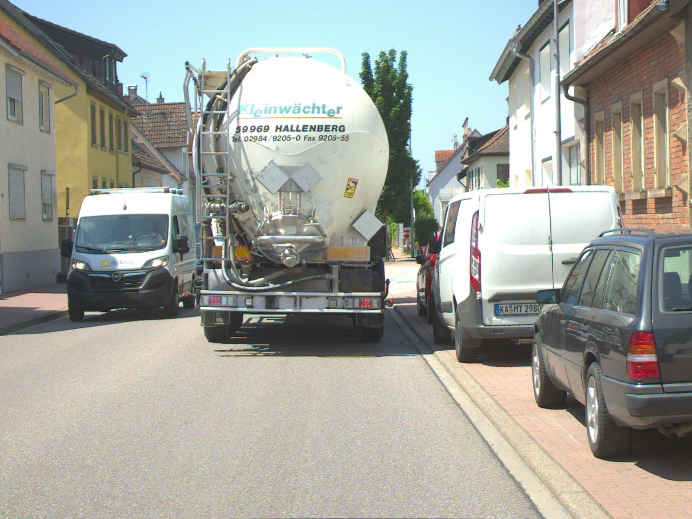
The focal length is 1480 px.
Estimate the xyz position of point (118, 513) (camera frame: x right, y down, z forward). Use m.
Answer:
(-1.24, 1.38, 8.09)

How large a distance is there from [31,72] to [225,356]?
84.8ft

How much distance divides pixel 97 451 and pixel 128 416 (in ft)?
6.27

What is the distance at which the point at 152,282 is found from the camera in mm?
28034

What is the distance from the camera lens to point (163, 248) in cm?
2847

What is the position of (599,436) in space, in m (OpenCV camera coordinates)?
(1.71, 1.19, 10.00)

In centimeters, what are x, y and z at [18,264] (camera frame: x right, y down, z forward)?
(-881, 12, 3988)

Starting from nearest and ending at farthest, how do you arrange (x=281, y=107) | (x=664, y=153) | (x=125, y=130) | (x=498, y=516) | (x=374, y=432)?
(x=498, y=516)
(x=374, y=432)
(x=281, y=107)
(x=664, y=153)
(x=125, y=130)

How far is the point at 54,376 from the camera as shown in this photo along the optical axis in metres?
16.3

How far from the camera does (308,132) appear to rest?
709 inches

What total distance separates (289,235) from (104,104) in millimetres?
37704

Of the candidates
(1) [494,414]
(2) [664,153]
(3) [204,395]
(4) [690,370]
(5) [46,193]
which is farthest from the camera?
(5) [46,193]

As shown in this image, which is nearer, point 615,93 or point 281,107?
point 281,107

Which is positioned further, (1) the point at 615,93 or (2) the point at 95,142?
(2) the point at 95,142

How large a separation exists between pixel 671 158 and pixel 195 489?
16.3 m

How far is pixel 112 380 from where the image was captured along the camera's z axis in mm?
15495

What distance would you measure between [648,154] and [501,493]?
58.4 feet

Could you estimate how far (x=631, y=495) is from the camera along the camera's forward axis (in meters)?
8.45

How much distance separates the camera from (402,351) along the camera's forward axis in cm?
1920

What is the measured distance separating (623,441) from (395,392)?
17.0ft

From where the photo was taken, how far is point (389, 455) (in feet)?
33.9

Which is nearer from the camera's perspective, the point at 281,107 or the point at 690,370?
the point at 690,370

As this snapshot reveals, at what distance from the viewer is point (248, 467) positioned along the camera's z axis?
9784mm
